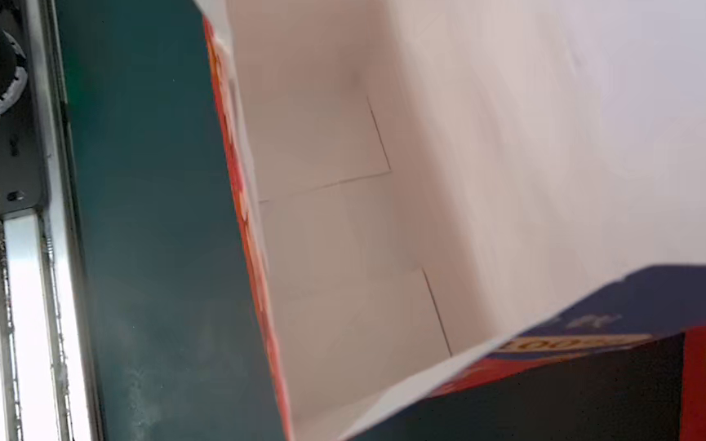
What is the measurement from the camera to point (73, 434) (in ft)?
0.994

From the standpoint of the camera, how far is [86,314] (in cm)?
32.7

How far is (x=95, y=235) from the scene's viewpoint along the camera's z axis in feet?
1.128

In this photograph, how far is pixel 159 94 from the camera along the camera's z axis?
1.256ft

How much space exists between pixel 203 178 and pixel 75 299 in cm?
11.3

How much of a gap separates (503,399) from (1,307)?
0.319 meters

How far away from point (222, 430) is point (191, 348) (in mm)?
50

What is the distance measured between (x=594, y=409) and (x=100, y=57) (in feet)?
1.310

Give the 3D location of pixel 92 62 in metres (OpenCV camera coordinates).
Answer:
(-0.193, -0.110, 0.382)

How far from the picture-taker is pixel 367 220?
1.190ft

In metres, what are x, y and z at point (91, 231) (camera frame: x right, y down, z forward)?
(-0.175, 0.007, 0.344)

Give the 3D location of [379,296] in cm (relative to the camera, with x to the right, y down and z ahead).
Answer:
(1.4, 4.4, 34.8)

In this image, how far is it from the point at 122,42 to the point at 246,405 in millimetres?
262

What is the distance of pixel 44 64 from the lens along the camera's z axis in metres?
0.364

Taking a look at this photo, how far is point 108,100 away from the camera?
0.375 metres

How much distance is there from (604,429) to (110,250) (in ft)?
1.069

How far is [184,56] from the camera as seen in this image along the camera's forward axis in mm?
396

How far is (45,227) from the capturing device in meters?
0.336
